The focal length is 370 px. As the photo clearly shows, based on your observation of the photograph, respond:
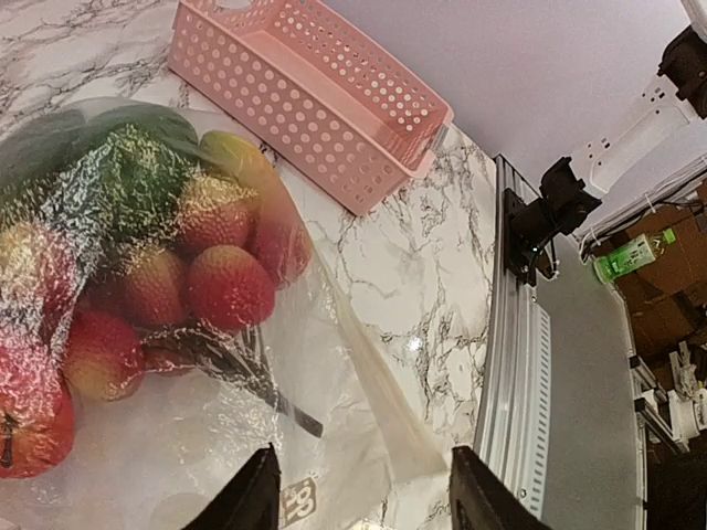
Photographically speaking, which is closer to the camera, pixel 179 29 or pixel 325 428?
pixel 325 428

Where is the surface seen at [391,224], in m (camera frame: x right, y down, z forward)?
(0.033, -0.051, 0.395)

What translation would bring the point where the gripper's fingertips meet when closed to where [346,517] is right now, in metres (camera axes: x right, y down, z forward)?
(-0.011, 0.120, 0.133)

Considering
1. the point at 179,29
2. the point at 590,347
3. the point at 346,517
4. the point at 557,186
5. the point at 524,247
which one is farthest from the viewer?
the point at 590,347

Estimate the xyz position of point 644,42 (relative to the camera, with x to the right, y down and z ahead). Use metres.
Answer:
(0.494, -0.400, 0.432)

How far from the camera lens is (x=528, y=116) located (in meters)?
0.617

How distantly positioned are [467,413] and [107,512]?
310 mm

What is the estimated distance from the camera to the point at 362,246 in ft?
1.168

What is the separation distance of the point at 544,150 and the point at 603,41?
0.834ft

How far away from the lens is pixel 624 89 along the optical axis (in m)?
0.508

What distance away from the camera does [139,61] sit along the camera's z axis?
0.298 m

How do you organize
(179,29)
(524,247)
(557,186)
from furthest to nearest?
(524,247)
(557,186)
(179,29)

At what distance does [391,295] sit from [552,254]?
417 millimetres

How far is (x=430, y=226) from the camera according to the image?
0.436 m

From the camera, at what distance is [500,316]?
1.437ft

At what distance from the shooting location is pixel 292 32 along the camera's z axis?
433 millimetres

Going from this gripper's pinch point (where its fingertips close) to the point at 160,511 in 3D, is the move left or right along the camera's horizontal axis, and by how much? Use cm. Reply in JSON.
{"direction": "left", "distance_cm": 4.2}

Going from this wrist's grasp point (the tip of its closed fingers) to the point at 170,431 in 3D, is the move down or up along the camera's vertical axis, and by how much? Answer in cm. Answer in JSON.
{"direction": "down", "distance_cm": 4.3}

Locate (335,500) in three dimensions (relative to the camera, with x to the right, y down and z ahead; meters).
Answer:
(-0.018, 0.160, 0.228)

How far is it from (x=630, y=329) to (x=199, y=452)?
975 mm

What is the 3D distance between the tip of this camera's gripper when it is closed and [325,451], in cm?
16.9

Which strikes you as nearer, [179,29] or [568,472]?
[179,29]

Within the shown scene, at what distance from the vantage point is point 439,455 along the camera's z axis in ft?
0.963

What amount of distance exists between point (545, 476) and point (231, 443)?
19.7 centimetres

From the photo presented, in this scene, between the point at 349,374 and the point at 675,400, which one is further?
the point at 675,400

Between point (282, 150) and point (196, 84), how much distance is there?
0.384 feet

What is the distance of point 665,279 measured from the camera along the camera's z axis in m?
1.963
